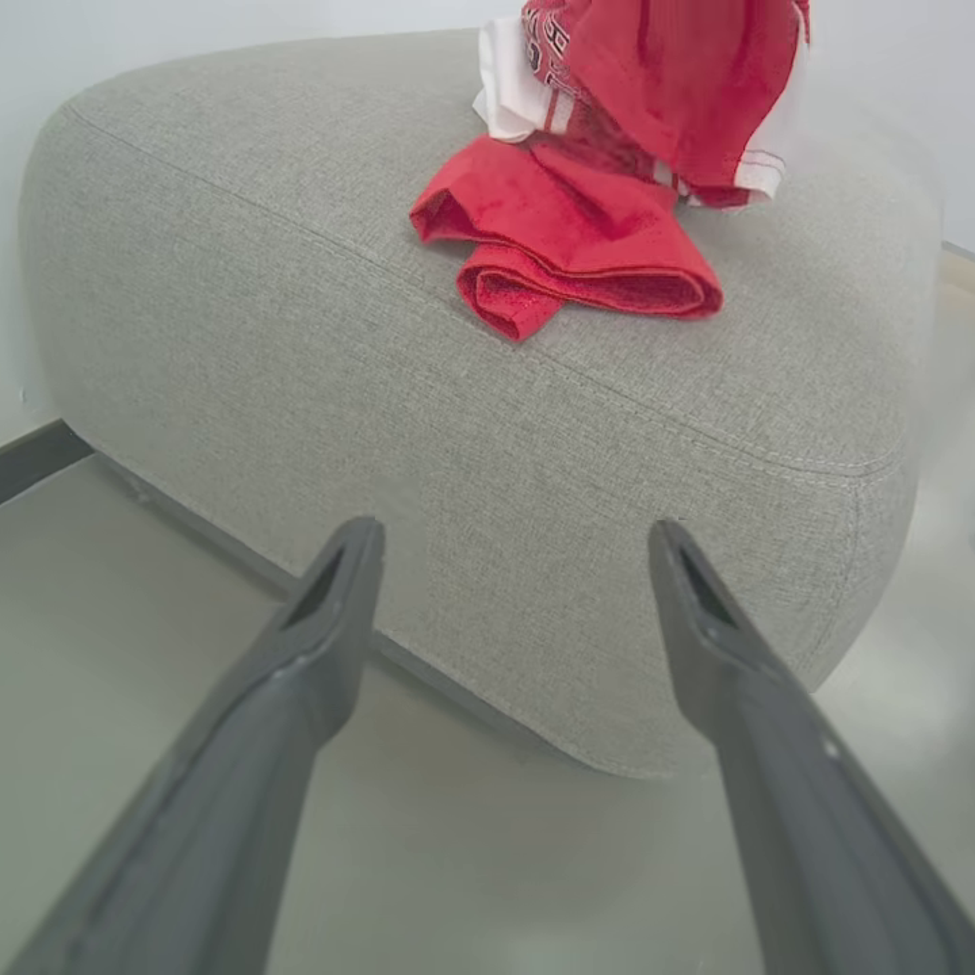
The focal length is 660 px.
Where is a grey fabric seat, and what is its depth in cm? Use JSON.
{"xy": [279, 370], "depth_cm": 34.1}
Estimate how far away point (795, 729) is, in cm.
8.5
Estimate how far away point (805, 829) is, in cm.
7.5
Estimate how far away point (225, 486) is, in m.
0.41
